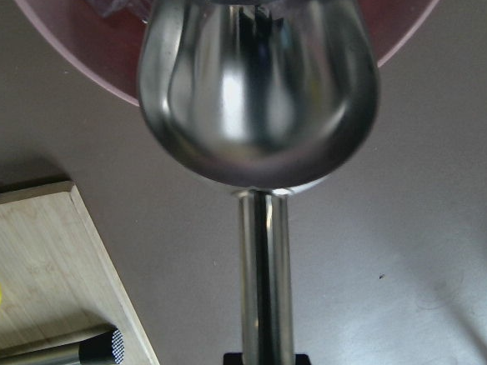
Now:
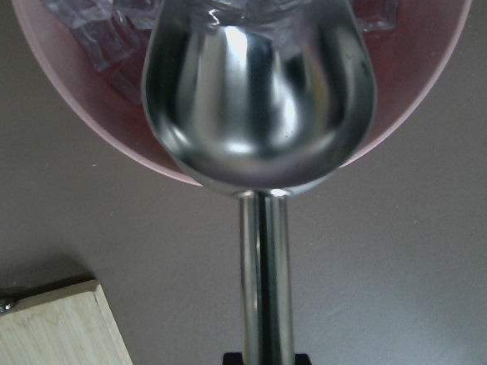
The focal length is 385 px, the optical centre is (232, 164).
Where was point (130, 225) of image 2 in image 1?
[103, 133]
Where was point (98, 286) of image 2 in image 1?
[73, 187]
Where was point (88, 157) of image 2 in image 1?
[59, 64]
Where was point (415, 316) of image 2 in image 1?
[361, 226]
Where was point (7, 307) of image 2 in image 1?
out of view
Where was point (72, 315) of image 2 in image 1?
[50, 211]
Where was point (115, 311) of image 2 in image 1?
[90, 208]
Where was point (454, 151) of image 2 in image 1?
[424, 84]
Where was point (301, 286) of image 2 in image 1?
hidden
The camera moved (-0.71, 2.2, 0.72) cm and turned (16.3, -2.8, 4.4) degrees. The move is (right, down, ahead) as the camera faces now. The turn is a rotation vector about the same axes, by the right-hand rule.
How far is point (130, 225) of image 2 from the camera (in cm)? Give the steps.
Same point in image 1: (103, 133)
Lens distortion: small
Corrected for the turn = (103, 133) rotated by (-16.3, 2.8, -4.4) degrees = (123, 253)
Shift in y = 253 - 225 = 28 px
Pixels from centre = 253 - 164 = 89 px
Depth = (focal length · move down - pixels from centre · move ahead) / shift = (385 · 2.2 - 89 · 0.72) / 28 = (847 - 64.08) / 28 = 782.92 / 28 = 28.0 cm
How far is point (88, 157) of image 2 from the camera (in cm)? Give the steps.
Same point in image 1: (59, 64)
Lens distortion: small
Corrected for the turn = (59, 64) rotated by (-16.3, 2.8, -4.4) degrees = (83, 189)
Shift in y = 189 - 157 = 32 px
Pixels from centre = 189 - 164 = 25 px
Depth = (focal length · move down - pixels from centre · move ahead) / shift = (385 · 2.2 - 25 · 0.72) / 32 = (847 - 18) / 32 = 829 / 32 = 25.9 cm
